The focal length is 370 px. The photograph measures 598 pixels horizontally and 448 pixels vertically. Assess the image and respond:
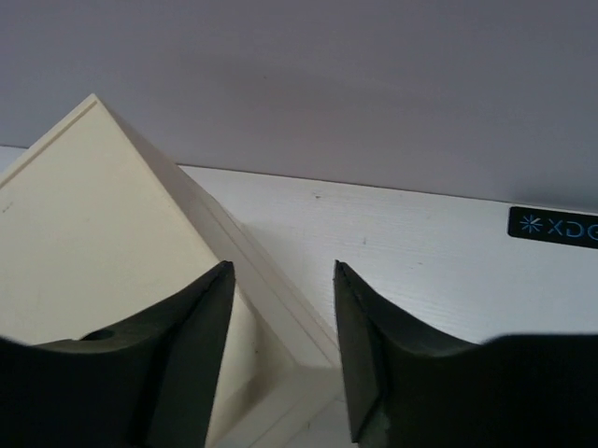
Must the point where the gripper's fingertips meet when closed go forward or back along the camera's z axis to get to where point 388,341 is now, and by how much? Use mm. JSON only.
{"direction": "back", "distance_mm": 78}

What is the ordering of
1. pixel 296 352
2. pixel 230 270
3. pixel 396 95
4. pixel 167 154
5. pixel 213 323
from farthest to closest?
pixel 167 154, pixel 396 95, pixel 296 352, pixel 230 270, pixel 213 323

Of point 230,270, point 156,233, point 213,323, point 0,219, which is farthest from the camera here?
point 0,219

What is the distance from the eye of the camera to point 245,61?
0.292 m

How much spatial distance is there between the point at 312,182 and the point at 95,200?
0.278 metres

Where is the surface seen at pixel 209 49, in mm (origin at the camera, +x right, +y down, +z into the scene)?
(-71, -144, 289)

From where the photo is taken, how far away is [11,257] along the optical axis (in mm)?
217

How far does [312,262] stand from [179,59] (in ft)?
0.791

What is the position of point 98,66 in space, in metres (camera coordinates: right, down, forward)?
(-0.196, -0.159, 0.354)

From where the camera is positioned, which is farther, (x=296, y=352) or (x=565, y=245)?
(x=565, y=245)

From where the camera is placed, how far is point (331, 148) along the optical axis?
1.239 ft

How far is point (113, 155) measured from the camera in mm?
222

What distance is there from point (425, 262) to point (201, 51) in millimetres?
290

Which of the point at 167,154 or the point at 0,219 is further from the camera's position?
the point at 167,154

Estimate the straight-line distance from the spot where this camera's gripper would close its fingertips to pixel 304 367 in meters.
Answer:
0.046

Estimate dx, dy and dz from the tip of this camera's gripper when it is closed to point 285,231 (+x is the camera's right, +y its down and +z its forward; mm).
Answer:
(-10, -15, 289)

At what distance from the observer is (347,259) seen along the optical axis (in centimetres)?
40.5

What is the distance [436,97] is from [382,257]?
17.9 cm

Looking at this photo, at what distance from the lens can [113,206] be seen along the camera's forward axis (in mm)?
206

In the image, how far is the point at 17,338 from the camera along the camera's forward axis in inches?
7.67

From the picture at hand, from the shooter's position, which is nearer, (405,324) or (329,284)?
(405,324)

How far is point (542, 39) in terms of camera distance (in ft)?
0.678

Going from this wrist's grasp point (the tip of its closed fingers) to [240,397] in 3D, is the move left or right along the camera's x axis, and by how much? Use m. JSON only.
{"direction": "left", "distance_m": 0.018}

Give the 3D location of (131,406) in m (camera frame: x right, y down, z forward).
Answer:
(-0.028, 0.029, 0.060)

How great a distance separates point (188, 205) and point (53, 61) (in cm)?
28.0

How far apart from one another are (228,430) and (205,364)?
70mm

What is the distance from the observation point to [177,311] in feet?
0.302
